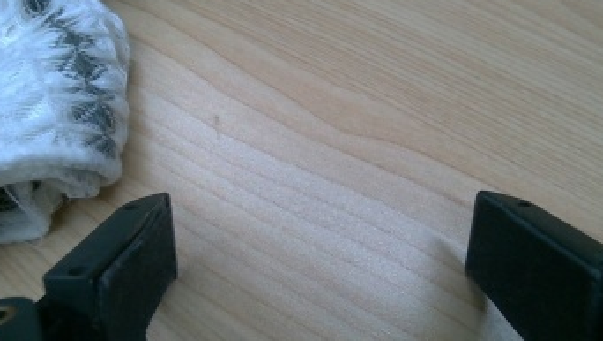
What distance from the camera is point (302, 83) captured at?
142mm

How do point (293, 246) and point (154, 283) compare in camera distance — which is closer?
point (154, 283)

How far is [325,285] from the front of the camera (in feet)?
0.372

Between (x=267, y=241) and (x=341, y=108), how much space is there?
0.055 m

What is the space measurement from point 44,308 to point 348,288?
7.8cm

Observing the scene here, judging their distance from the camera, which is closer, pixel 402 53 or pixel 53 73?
pixel 53 73

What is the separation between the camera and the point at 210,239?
115 millimetres

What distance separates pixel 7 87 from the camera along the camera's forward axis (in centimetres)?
11.3

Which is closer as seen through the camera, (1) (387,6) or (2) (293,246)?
(2) (293,246)

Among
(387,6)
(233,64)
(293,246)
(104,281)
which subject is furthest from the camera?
(387,6)

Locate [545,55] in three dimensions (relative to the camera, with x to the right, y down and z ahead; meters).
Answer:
(0.096, -0.045, 0.155)

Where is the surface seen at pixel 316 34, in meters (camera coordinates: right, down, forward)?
(0.006, -0.054, 0.154)

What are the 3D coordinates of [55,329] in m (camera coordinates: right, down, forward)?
(-0.038, 0.025, 0.057)

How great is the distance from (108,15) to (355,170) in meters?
0.104

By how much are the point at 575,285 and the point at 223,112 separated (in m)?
0.109

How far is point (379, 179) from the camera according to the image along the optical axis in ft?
0.418

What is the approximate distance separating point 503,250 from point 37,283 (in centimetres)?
12.8

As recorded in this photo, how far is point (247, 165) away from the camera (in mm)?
125

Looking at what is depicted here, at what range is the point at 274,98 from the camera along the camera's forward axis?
0.138 metres

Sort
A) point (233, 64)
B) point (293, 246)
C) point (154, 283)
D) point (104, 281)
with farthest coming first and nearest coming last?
point (233, 64) → point (293, 246) → point (154, 283) → point (104, 281)

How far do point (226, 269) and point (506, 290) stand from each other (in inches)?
2.92

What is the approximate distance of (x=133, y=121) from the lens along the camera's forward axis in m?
0.134

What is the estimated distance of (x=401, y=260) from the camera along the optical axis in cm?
11.7
